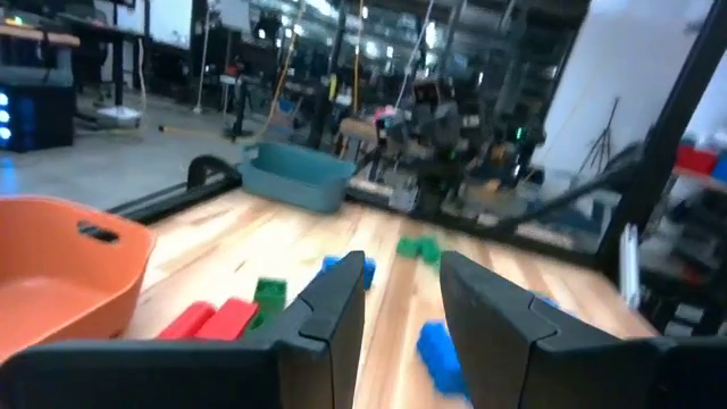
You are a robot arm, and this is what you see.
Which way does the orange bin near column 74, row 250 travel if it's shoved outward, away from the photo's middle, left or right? Left
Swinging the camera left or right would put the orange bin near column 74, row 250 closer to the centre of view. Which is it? Left
